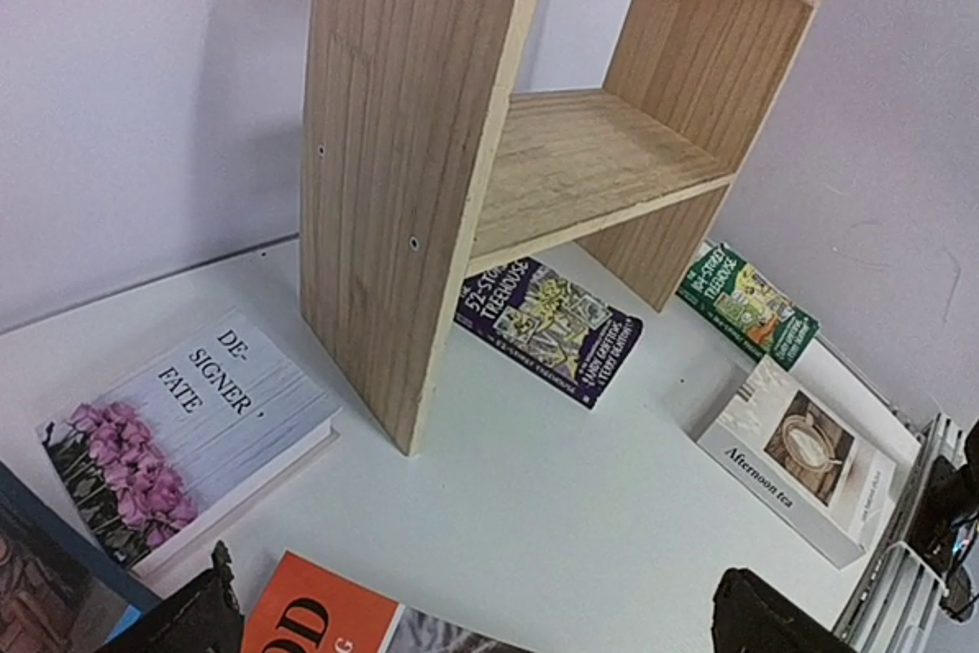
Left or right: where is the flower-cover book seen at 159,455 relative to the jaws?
left
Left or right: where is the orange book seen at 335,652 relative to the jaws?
left
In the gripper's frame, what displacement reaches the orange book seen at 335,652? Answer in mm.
left by 94; down by 234; forward by 126
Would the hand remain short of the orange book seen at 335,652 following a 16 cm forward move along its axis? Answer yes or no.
no
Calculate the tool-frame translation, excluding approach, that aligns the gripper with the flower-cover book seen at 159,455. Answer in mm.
left by 244; down by 161
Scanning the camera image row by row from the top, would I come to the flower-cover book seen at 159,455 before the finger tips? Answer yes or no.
yes
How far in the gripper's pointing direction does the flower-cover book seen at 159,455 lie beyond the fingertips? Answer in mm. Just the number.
227
